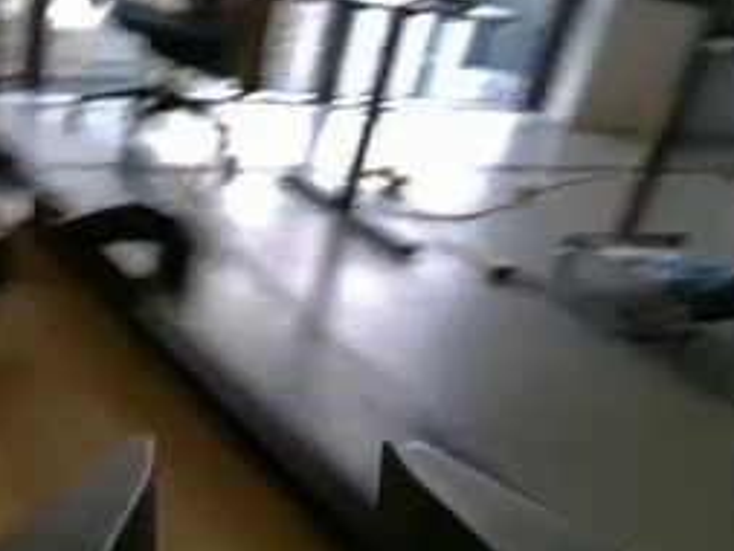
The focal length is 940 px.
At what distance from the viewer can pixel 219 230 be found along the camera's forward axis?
282.7 cm

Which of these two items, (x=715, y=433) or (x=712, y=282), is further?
(x=712, y=282)

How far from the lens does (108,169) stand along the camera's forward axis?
10.033 feet

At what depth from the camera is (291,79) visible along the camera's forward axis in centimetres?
406.5

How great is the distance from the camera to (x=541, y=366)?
2.576 meters

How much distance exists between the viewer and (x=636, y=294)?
3100 millimetres

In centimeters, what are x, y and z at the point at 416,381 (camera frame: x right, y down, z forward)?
(10.8, 25.2, 229.1)

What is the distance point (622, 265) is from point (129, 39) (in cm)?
180.9

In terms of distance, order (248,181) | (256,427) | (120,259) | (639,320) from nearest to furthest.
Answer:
1. (256,427)
2. (120,259)
3. (639,320)
4. (248,181)

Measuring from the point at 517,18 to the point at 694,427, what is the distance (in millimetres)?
2783

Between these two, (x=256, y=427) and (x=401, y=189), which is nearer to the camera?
(x=256, y=427)

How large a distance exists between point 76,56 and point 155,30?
52.0 centimetres

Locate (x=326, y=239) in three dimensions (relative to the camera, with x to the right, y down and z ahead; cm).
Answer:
(-13.7, -11.4, 301.0)

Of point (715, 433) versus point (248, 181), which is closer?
point (715, 433)

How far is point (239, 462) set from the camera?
1.275ft

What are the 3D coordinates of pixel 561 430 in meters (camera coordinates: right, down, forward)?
(0.437, 0.361, 2.285)

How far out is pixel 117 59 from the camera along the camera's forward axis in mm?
3532

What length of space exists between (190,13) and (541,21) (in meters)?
2.211

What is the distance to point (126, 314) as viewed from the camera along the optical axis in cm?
46.8

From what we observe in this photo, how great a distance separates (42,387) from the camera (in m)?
0.398

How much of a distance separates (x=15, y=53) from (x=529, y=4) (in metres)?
2.485

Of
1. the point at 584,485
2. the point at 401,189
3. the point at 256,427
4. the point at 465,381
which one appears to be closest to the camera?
the point at 256,427

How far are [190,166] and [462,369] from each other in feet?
4.477
